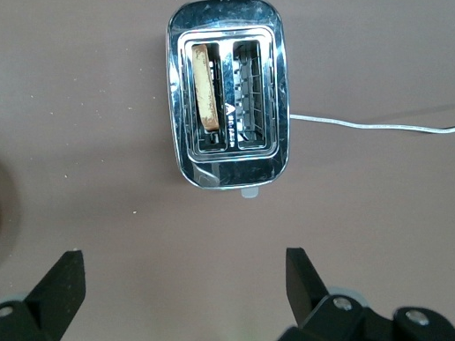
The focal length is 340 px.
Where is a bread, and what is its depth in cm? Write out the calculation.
Location: (206, 85)
Endpoints: (198, 44), (210, 130)
Size in the image = √((210 - 198)² + (130 - 44)²) = 87 px
Actual size ≈ 10.8 cm
Depth = focal length × actual size / size in the image = 340 × 10.8 / 87 = 42.2 cm
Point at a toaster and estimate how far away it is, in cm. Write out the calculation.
Location: (227, 174)
Endpoints: (169, 101), (287, 93)
Size in the image = √((287 - 169)² + (101 - 93)²) = 118 px
Actual size ≈ 15.2 cm
Depth = focal length × actual size / size in the image = 340 × 15.2 / 118 = 43.8 cm
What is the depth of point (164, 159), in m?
0.623
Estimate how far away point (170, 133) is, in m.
0.617
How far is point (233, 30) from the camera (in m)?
0.424
